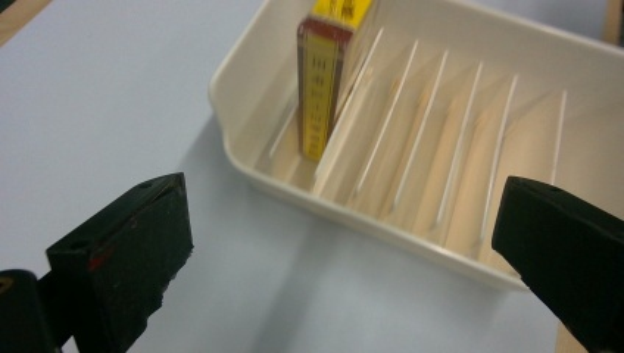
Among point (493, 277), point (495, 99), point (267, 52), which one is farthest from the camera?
point (495, 99)

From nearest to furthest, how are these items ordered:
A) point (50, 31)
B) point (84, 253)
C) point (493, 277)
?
point (84, 253) < point (493, 277) < point (50, 31)

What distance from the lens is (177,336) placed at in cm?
20.6

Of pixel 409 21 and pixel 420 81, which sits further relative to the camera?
pixel 420 81

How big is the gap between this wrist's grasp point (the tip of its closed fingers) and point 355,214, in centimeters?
7.2

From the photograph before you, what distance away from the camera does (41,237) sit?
22.8cm

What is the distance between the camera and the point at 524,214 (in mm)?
80

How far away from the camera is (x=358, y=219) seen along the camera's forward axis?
188 mm

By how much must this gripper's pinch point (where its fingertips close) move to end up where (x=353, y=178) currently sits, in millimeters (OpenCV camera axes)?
(22, -6, 132)

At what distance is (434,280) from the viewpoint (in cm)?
22.3

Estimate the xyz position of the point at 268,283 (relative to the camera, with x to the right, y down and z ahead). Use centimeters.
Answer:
(-3.0, 7.3, 22.0)

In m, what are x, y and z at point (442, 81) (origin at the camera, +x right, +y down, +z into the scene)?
(0.099, -0.073, 0.243)

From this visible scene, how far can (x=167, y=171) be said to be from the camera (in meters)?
0.25

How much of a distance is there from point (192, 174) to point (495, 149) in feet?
0.76

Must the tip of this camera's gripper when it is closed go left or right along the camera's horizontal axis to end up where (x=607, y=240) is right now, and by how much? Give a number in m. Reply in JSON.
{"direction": "right", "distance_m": 0.048}

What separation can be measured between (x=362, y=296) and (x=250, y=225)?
3.67 inches

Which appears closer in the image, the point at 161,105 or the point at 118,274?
the point at 118,274

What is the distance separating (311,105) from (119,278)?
0.504 feet

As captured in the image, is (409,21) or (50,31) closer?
(409,21)

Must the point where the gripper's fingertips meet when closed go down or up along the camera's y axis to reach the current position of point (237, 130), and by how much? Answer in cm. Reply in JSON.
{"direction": "up", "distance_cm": 3.8}

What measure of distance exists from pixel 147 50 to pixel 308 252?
237 millimetres

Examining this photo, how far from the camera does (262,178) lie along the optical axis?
192mm

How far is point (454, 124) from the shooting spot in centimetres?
25.5

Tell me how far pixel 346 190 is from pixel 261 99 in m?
0.09

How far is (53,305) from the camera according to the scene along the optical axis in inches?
2.24

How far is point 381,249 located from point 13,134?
1.010ft

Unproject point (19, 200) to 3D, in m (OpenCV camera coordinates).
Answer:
(-0.220, 0.018, 0.238)
